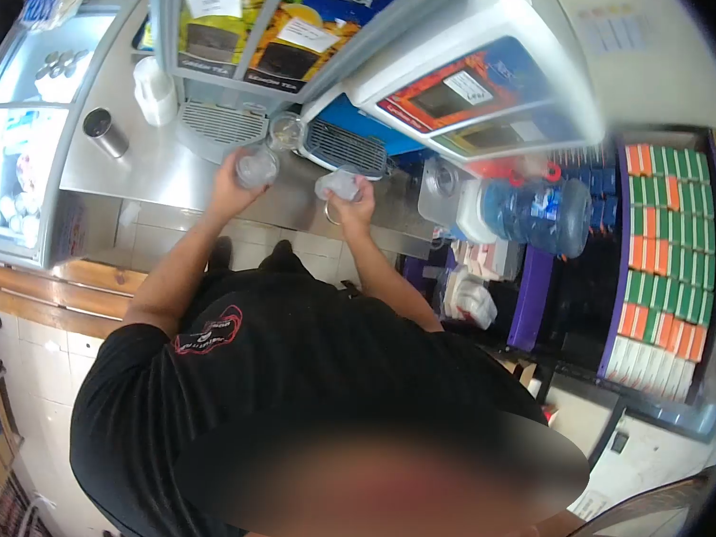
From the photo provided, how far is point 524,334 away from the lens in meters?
1.12

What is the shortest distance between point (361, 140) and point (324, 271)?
1.05m

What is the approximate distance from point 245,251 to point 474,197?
1150mm

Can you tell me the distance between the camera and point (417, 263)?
5.374 feet

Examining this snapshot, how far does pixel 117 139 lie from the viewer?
1.467 ft

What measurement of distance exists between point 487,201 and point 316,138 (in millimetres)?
628

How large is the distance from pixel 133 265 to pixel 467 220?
5.111ft

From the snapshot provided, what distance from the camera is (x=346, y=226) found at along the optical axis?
0.63 m

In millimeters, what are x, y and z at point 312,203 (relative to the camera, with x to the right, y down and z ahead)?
(-142, -207, 909)

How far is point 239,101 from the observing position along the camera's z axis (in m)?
0.58

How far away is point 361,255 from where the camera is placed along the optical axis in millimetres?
610

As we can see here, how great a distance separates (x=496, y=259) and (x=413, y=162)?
0.66 meters

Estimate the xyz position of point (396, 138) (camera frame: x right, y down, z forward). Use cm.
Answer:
(11.7, -36.0, 76.1)

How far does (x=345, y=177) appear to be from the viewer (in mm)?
665

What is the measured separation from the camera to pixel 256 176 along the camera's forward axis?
21.65 inches

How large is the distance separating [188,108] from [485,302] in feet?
4.70

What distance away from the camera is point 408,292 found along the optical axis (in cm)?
56.5

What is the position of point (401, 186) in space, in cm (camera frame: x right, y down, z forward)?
(14.9, -27.0, 94.5)
